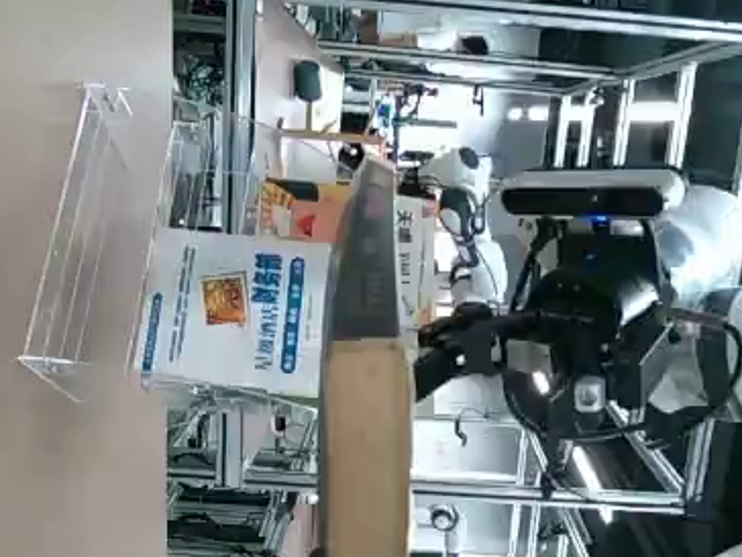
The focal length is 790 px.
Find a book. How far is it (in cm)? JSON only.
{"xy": [365, 447], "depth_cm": 11.7}
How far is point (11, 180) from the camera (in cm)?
70.4
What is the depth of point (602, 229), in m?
0.476
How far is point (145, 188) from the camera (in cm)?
106.6
